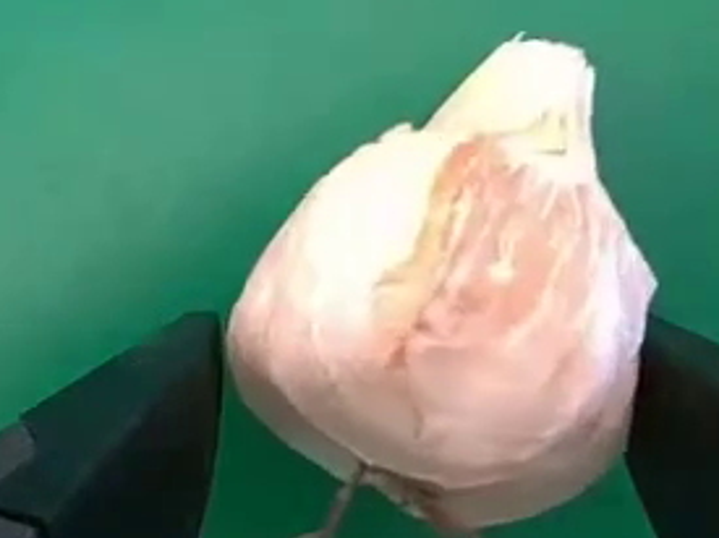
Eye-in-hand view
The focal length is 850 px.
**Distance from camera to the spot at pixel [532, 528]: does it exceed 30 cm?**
No.

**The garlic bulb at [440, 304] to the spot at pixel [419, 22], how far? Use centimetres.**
Approximately 5.4 cm.

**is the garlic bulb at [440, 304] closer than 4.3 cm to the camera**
No.

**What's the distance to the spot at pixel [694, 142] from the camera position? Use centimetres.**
Approximately 12.7 cm.

